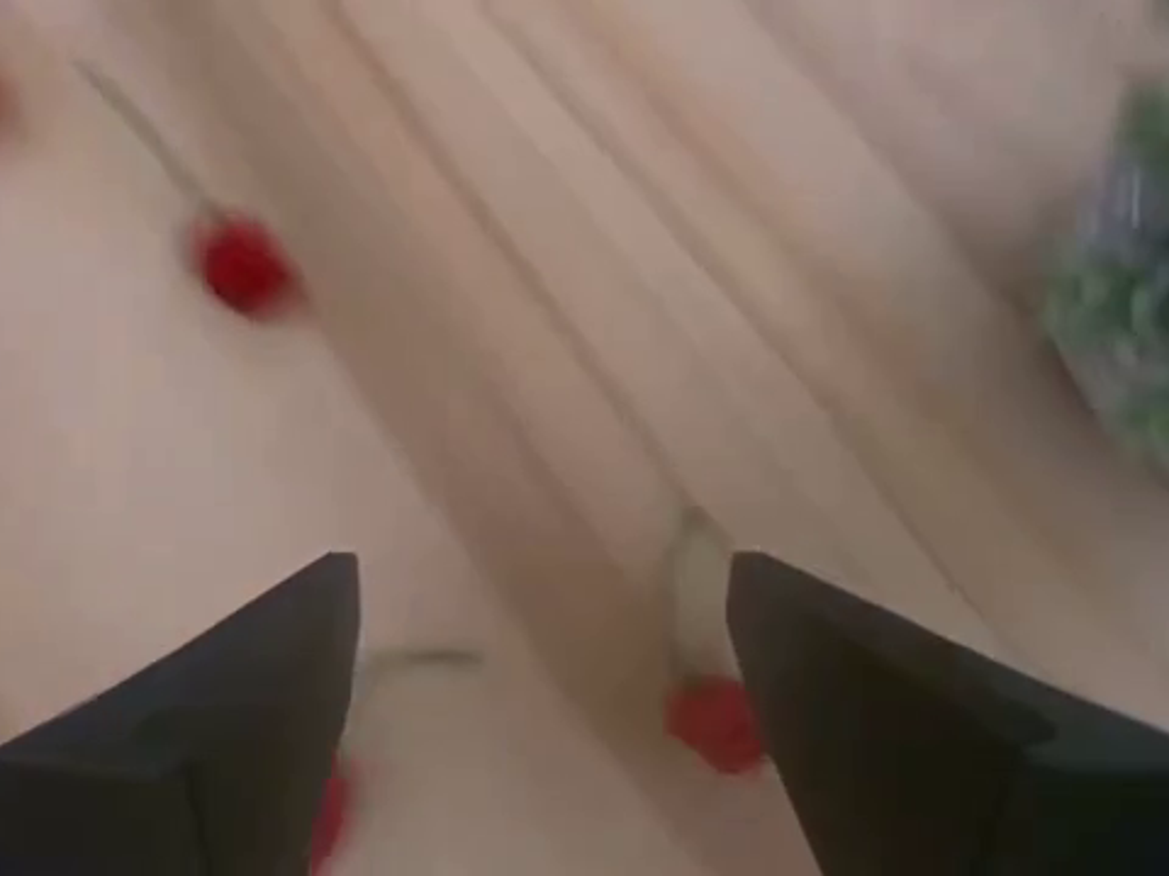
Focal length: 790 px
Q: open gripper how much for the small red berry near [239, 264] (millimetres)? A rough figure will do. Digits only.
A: 20
